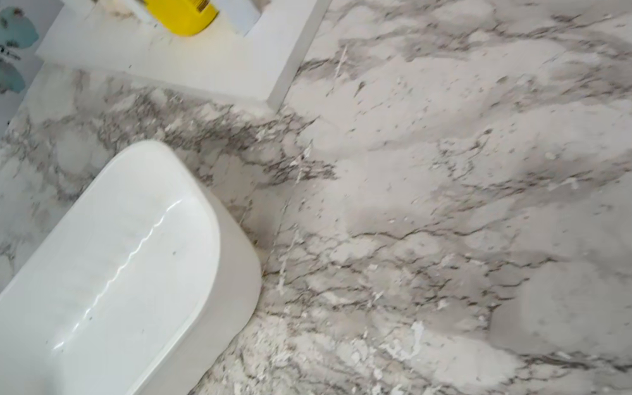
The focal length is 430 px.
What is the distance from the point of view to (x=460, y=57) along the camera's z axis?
29.9 cm

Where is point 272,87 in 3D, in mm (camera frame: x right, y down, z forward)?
(-34, -85, 356)

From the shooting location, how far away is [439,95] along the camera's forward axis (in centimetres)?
29.5

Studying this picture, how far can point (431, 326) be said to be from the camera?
0.242 m

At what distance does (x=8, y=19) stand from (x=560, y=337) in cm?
78.0

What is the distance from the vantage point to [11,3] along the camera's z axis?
642 mm

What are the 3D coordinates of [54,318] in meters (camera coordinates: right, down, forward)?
(-0.226, 0.098, 0.375)

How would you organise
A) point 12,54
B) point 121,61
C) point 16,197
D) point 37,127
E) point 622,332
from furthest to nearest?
point 12,54 > point 37,127 > point 16,197 > point 121,61 > point 622,332

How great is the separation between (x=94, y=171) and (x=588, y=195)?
1.486 feet

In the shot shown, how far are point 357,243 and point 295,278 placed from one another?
51 mm

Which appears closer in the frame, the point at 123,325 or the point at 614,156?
the point at 614,156

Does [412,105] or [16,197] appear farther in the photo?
[16,197]

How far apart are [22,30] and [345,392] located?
70.0cm

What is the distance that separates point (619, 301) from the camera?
203mm

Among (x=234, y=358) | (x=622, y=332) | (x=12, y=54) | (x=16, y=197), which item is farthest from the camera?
(x=12, y=54)

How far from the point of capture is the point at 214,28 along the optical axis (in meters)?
0.425

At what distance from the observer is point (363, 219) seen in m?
0.287

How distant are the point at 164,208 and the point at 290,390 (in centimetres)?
18.8

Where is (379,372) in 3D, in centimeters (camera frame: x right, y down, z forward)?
(3.8, 9.6, 24.6)

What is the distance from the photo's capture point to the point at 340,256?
0.937 feet

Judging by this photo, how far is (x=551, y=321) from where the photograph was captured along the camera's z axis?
0.214 m

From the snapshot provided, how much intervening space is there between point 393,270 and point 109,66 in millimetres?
410
